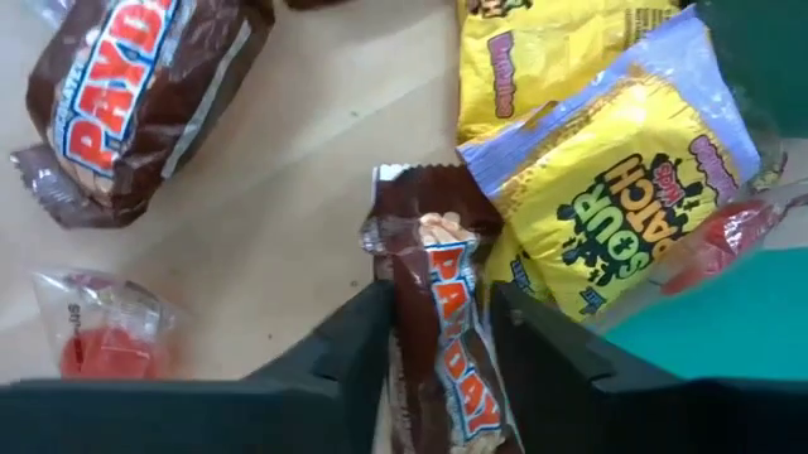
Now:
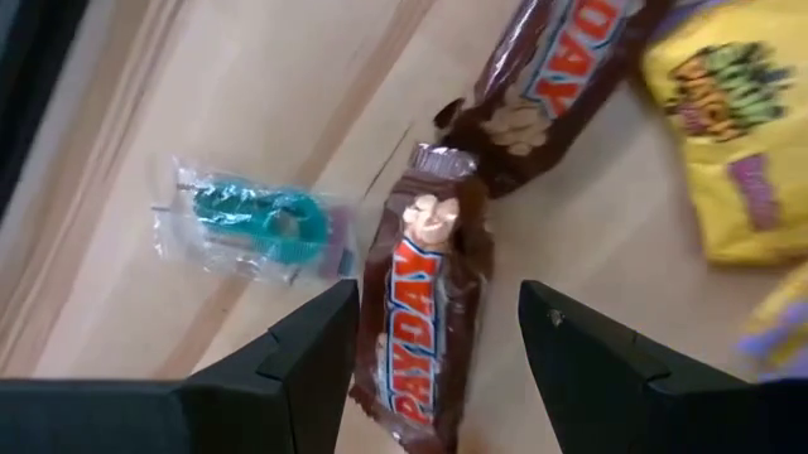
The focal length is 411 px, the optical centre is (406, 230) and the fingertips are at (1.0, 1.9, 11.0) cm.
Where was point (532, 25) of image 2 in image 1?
out of view
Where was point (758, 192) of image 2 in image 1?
[504, 68]
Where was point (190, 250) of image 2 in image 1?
out of view
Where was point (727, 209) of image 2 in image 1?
[480, 80]
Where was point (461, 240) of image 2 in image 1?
out of view
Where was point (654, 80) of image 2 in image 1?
out of view
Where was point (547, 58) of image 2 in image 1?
out of view
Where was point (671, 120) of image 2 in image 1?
[459, 2]
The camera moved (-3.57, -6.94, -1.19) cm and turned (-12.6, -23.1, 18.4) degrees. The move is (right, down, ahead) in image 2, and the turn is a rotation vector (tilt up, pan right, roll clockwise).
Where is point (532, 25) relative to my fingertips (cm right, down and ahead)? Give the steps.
In image 1: out of view, so can't triangulate
Depth ≈ 9.1 cm
Right of the camera = (x - centre x) * depth / focal length = (532 - 406) * 9.1 / 411 = 2.8 cm
Down from the camera = (y - centre y) * depth / focal length = (25 - 230) * 9.1 / 411 = -4.5 cm
Offset = (right, down, depth) - fingertips = (2.8, -4.5, 9.1) - (1.0, 1.9, 11.0) = (1.8, -6.4, -1.9) cm
Would closing now pinch that exact spot? no
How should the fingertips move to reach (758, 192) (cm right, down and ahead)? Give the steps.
In image 1: (504, 68)
Lens distortion: small
Without the rotation = (504, 68) rotated by (12.6, 23.1, -18.4) degrees = (638, -158)
Parallax in y = -158 - 192 = -350 px
Pixels from centre = -158 - 230 = -388 px
Depth = (focal length * move down - pixels from centre * move ahead) / parallax = (411 * (-6.94) - (-388) * (-1.19)) / (-350) = (-2852.34 - 461.72) / (-350) = -3314.06 / (-350) = 9.5 cm
Right of the camera = (x - centre x) * depth / focal length = (758 - 406) * 9.5 / 411 = 8.1 cm
Down from the camera = (y - centre y) * depth / focal length = (192 - 230) * 9.5 / 411 = -0.9 cm
Offset = (right, down, depth) - fingertips = (8.1, -0.9, 9.5) - (1.0, 1.9, 11.0) = (7.1, -2.8, -1.5) cm
Would closing now pinch that exact spot? no
